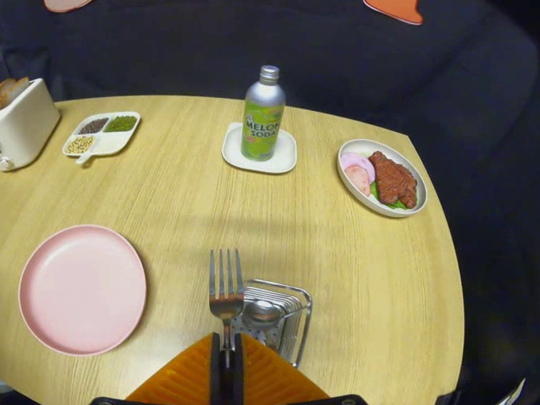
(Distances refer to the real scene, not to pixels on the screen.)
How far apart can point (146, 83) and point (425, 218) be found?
0.851 m

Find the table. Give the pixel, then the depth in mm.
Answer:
(188, 196), 409 mm

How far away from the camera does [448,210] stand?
831 millimetres

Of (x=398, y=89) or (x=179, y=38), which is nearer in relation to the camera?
(x=179, y=38)

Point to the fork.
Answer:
(227, 308)

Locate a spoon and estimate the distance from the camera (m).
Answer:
(262,312), 0.288 m

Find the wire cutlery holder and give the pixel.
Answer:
(297,316)

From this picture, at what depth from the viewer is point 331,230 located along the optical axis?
40.5cm

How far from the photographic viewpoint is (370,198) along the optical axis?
0.457 metres

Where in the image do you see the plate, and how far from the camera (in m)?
[81,290], 0.269 m

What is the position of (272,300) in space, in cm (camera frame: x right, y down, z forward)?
(0.6, 13.4, 29.9)

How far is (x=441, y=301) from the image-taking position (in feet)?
1.143

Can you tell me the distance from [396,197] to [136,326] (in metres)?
0.463

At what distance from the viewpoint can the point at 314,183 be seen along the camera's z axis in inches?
18.25

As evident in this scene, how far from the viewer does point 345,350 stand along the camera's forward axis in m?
0.284

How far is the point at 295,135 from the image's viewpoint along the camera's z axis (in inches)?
21.68

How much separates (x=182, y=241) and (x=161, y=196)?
103 millimetres

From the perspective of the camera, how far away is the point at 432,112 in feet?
2.057

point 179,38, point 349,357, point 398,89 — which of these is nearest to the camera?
point 349,357

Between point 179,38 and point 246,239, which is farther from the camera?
point 179,38

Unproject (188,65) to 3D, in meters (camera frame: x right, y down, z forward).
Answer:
(-0.208, -0.455, 0.628)

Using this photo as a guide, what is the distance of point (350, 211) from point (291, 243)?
0.130 m
